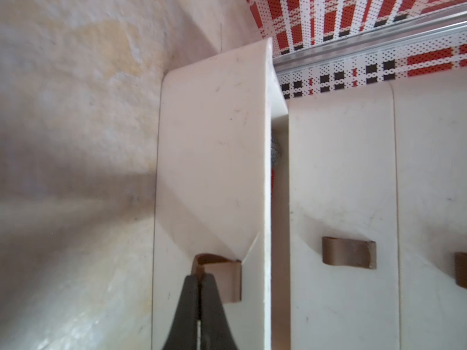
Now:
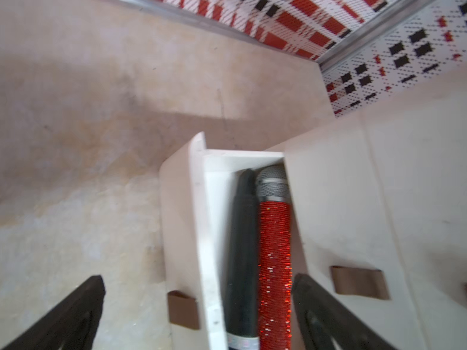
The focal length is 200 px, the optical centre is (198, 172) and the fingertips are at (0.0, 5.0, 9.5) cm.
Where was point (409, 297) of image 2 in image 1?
[396, 265]
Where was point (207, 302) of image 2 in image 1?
[265, 263]
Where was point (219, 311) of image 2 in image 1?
[269, 275]
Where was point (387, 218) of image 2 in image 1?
[395, 192]
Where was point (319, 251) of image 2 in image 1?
[309, 221]
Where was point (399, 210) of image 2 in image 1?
[408, 185]
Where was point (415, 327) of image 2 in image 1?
[394, 292]
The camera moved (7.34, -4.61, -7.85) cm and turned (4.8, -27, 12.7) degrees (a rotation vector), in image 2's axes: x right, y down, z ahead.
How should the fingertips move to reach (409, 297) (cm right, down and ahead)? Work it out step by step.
Same point in image 1: (396, 265)
Lens distortion: small
With the camera's turn undone = (396, 265) rotated by (-4.8, 27, -12.7) degrees = (918, 301)
Parallax in x = 918 − 409 = 509 px
Pixels from centre = 918 − 198 = 720 px
Depth = (focal length × move right − pixels from centre × move ahead) / parallax = (200 × 7.34 − 720 × (-7.85)) / 509 = (1468 − (-5652)) / 509 = 7120 / 509 = 14.0 cm
Right of the camera ≈ 14.8 cm
Down from the camera ≈ 8.2 cm
From the fingertips = (right, down, depth) − fingertips = (14.8, 8.2, 14.0) − (0.0, 5.0, 9.5) = (14.8, 3.2, 4.5) cm
If I closed now, would that point be between the fingertips? no
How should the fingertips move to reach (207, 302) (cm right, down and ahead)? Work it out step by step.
Same point in image 1: (265, 263)
Lens distortion: small
With the camera's turn undone = (265, 263) rotated by (-4.8, 27, -12.7) degrees = (444, 288)
Parallax in x = 444 − 207 = 237 px
Pixels from centre = 444 − 198 = 246 px
Depth = (focal length × move right − pixels from centre × move ahead) / parallax = (200 × 7.34 − 246 × (-7.85)) / 237 = (1468 − (-1931.1)) / 237 = 3399.1 / 237 = 14.3 cm
Right of the camera ≈ 0.6 cm
Down from the camera ≈ 8.7 cm
From the fingertips = (right, down, depth) − fingertips = (0.6, 8.7, 14.3) − (0.0, 5.0, 9.5) = (0.6, 3.7, 4.8) cm
If I closed now, would that point be between the fingertips? no
